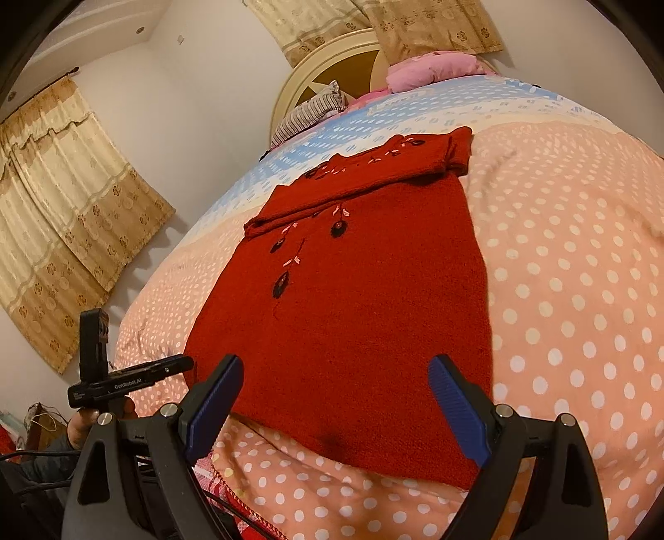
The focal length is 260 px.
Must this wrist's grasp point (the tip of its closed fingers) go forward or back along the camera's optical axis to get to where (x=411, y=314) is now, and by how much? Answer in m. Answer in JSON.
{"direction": "forward", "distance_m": 0.039}

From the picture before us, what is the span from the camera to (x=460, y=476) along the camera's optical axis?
9.1 cm

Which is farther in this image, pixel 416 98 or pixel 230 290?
pixel 416 98

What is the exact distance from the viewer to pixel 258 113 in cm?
178.9

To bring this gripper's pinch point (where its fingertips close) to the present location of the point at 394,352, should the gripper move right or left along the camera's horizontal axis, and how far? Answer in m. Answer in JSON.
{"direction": "right", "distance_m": 0.038}

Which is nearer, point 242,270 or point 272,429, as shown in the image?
point 272,429

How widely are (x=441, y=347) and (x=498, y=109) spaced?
1.794 feet

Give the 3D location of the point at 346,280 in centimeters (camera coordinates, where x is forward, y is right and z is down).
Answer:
(22.4, 1.1, -0.6)

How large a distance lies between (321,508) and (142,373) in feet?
0.733

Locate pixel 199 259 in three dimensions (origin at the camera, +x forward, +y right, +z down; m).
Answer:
(0.597, -0.349, -0.072)

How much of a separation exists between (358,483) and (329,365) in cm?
8.6

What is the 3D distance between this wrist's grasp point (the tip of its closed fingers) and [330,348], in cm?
5.8

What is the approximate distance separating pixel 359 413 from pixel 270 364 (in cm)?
9.3

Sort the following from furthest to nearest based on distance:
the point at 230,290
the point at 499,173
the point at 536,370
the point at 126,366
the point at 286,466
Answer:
the point at 126,366 → the point at 230,290 → the point at 499,173 → the point at 286,466 → the point at 536,370

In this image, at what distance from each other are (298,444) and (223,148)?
2.607 metres

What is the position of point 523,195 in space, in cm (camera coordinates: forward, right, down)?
(18.0, 17.6, -8.6)

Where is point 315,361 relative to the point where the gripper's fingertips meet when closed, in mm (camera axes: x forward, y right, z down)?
(57, -16, 19)

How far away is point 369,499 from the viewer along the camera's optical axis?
4.25 inches

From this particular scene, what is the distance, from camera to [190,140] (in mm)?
1747

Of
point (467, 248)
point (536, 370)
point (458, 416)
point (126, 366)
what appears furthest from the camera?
point (126, 366)

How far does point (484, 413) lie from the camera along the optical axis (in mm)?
65

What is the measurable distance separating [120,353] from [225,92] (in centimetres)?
228.4

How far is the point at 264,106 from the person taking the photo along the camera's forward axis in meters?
1.730

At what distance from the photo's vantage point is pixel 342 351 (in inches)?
7.06

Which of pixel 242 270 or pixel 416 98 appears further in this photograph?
pixel 416 98

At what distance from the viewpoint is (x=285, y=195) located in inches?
19.04

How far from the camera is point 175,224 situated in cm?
171.9
